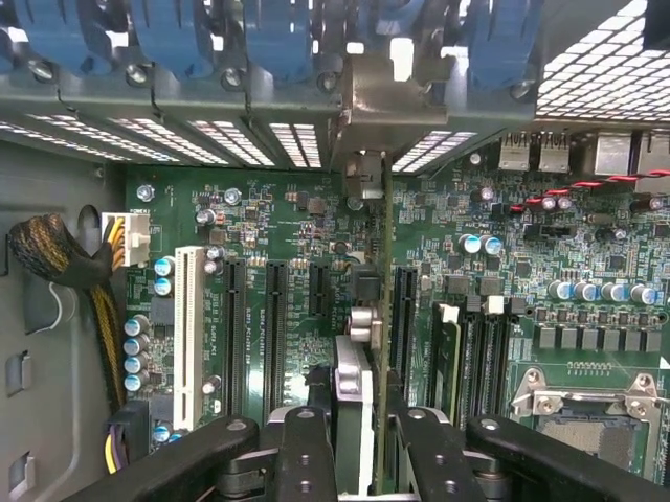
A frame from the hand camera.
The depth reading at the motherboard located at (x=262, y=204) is 7.8 in.
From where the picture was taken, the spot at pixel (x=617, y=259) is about 7.9 in away.
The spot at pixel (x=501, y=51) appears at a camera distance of 3.0 in.
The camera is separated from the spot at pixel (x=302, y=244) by 7.9 in.
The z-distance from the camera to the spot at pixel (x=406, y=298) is 7.7 in.
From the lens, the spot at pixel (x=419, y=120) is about 3.6 in away.
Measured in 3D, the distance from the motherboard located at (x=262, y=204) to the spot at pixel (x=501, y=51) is 5.5 in.
